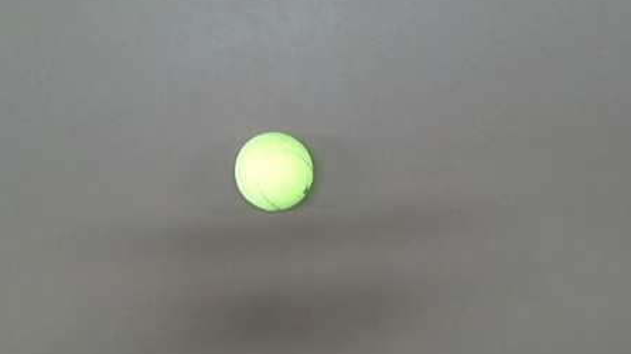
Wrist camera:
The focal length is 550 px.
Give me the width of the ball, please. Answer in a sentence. I'd estimate 0.065 m.
